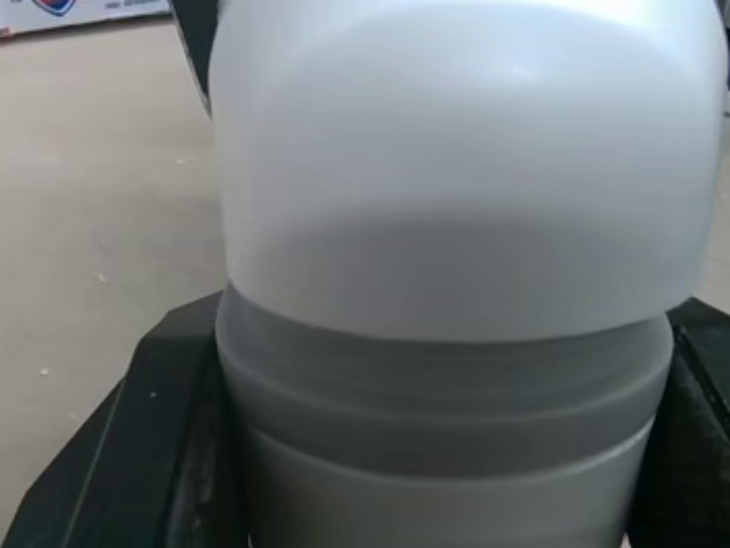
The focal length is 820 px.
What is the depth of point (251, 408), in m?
0.071
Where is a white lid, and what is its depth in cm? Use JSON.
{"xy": [470, 58], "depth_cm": 5.4}
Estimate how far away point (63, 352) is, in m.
0.178
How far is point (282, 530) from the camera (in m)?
0.076
